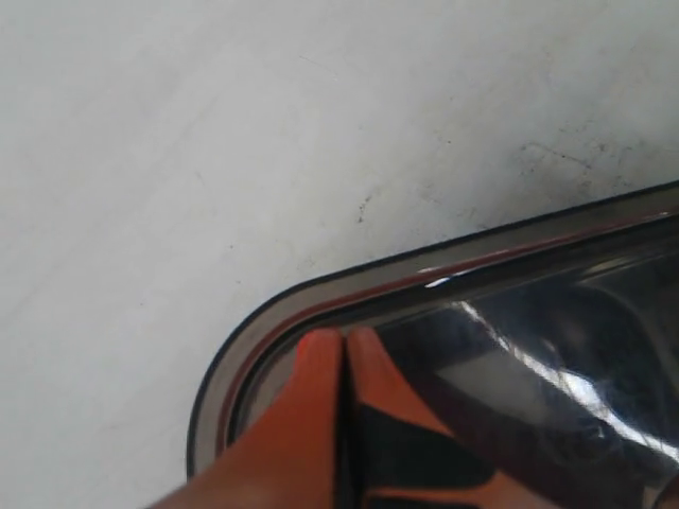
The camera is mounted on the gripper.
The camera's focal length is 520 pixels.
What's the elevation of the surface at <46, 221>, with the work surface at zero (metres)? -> 0.000
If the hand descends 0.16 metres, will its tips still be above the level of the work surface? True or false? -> false
